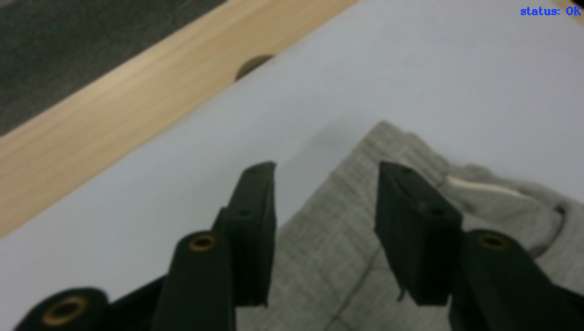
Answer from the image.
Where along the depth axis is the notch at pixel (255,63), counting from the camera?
~25.9 cm

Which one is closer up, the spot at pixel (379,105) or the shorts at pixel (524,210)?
The shorts at pixel (524,210)

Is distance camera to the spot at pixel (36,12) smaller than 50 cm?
No

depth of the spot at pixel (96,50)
~111.3 cm

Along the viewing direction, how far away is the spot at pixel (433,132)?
~22.1 cm

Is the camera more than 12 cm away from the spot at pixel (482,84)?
Yes

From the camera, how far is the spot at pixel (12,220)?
~21.5 cm

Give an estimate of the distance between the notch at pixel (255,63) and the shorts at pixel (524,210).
~21.1 cm

